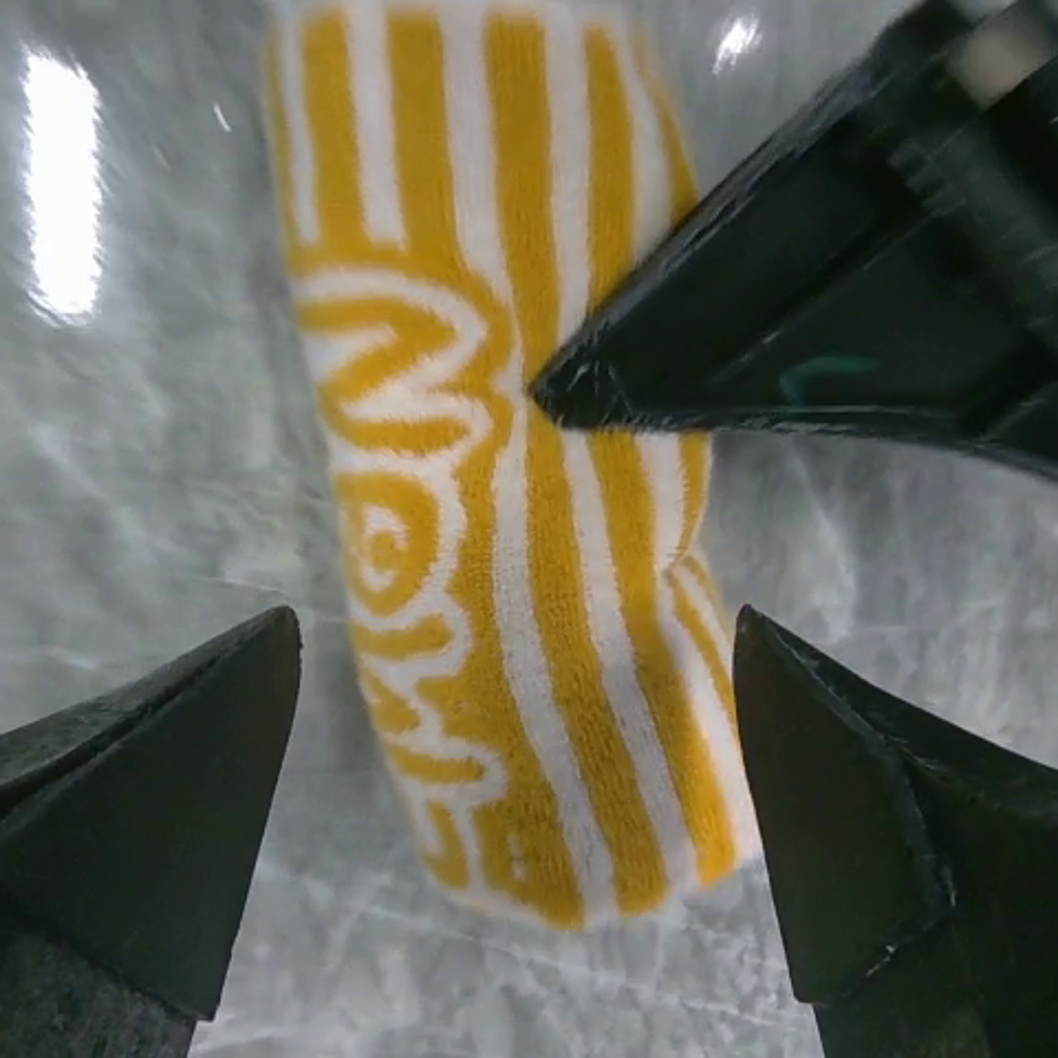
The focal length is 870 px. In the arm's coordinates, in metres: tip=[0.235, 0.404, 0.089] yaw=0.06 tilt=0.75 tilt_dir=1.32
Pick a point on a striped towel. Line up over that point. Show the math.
Striped towel: at (483, 159)
Where the gripper would land: (486, 602)
Offset right in the picture: about 0.001 m
Offset up in the picture: about 0.082 m
Picture right, in the arm's axes = (cos(yaw), sin(yaw)) = (cos(0.06), sin(0.06)) = (0.998, 0.060)
Picture up, in the arm's axes = (-sin(yaw), cos(yaw)) = (-0.060, 0.998)
Move = offset right * picture right + offset up * picture up = 0.001 * (0.998, 0.060) + 0.082 * (-0.060, 0.998) = (-0.004, 0.082) m
Target = tip + move = (0.235, 0.404) + (-0.004, 0.082) = (0.231, 0.486) m
Length of the move = sqrt((-0.004)^2 + 0.082^2) = 0.082 m
Lined up already (within 0.02 m)? 0.082 >= 0.02, so no
